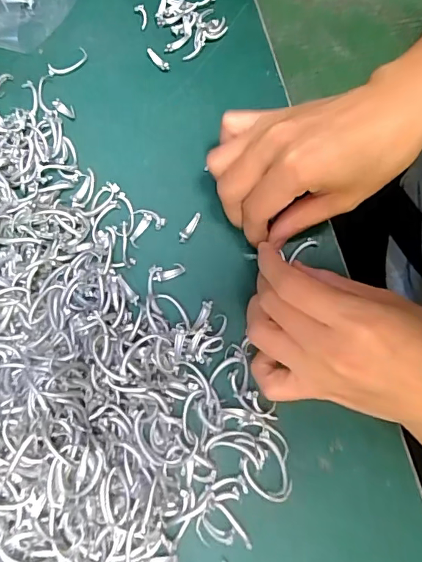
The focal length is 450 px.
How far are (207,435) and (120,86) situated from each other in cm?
23.6

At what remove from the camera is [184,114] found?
30.7 centimetres

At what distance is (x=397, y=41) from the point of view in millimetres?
1179

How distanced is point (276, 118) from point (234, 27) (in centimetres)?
11.7

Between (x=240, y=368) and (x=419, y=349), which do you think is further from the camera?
(x=240, y=368)

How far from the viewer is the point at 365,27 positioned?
1.18 metres

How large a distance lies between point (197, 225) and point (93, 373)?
0.359 feet

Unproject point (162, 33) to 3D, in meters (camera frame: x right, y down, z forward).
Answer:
(-0.037, -0.186, 0.310)

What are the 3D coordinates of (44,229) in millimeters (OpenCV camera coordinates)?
(-110, -36, 289)

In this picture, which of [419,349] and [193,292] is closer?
[419,349]

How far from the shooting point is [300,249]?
294 millimetres

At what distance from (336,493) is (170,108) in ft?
0.84

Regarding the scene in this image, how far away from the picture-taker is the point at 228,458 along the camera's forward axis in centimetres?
28.2

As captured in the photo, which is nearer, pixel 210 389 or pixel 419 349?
pixel 419 349

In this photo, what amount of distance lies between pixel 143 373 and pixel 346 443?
12.0 centimetres

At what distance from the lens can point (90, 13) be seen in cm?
30.4

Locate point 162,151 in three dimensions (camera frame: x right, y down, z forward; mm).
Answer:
(-35, -92, 302)

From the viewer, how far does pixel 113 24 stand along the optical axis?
1.013 ft

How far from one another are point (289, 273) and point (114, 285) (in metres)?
0.11

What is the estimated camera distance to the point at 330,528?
281 mm

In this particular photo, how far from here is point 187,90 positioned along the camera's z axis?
12.19 inches
